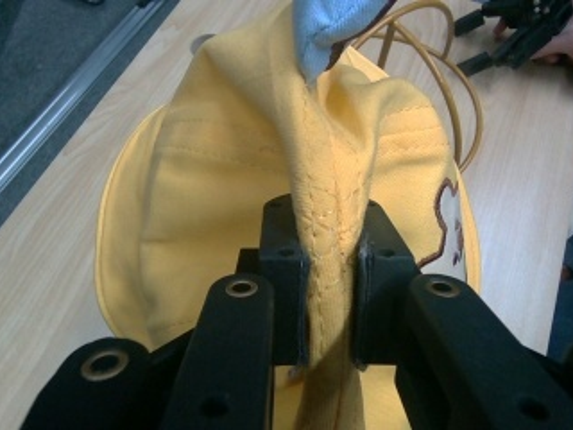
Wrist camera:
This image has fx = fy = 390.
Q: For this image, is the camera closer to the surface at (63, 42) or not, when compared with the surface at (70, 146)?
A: no
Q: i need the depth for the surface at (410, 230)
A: 13.8 cm
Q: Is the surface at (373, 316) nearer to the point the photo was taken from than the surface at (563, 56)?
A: yes
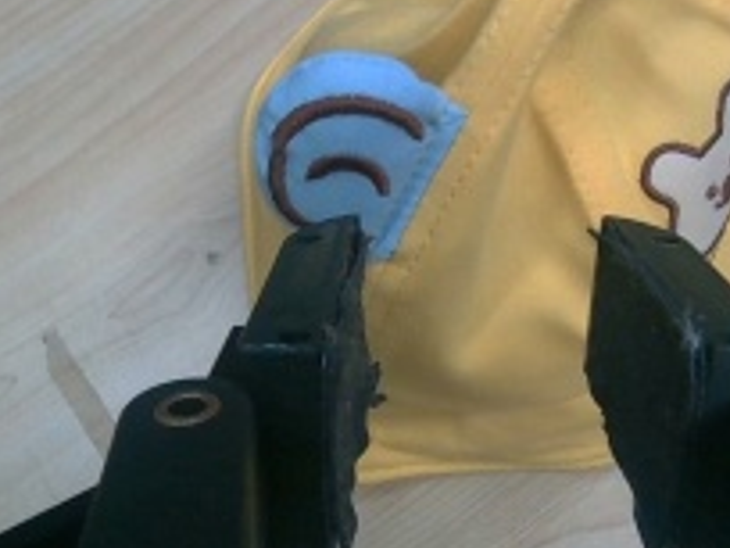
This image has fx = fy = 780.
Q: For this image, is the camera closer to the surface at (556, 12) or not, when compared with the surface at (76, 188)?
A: yes
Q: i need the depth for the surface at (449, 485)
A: 25.3 cm
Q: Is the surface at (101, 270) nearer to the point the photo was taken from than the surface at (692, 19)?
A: no
